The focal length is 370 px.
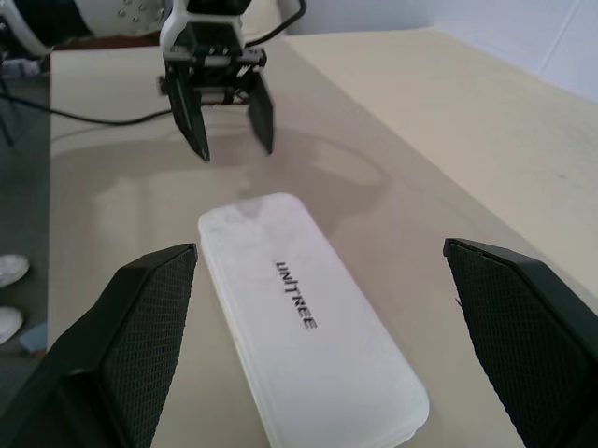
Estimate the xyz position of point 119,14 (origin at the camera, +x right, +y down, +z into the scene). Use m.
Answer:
(-0.147, -0.177, 0.309)

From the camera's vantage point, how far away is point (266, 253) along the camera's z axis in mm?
285

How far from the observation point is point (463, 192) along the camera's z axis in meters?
0.384

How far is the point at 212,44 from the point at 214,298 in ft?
0.591

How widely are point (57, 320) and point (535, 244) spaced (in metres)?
0.391

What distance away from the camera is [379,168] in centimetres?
40.2

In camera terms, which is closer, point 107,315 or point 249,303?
point 107,315

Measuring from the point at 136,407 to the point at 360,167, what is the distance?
363 millimetres

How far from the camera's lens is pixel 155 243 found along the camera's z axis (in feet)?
0.966

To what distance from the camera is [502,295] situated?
7.5 cm

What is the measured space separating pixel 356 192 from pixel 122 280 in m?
0.311

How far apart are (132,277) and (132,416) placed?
0.98 inches

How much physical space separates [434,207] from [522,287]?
307 mm

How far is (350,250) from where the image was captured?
0.297m

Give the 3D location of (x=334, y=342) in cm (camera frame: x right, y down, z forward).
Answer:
(2.6, 7.6, 23.8)

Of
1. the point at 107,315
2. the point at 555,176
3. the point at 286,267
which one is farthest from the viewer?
the point at 555,176

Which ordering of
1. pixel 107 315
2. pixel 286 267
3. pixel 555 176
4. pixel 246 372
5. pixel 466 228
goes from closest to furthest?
pixel 107 315
pixel 246 372
pixel 286 267
pixel 466 228
pixel 555 176

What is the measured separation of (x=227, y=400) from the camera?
21.4 cm

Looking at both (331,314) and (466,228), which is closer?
(331,314)

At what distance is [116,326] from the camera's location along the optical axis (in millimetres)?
61

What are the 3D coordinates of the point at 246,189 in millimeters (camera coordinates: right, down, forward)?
(-45, -33, 351)

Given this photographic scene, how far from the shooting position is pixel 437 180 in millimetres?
396

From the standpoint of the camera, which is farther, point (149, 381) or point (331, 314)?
point (331, 314)
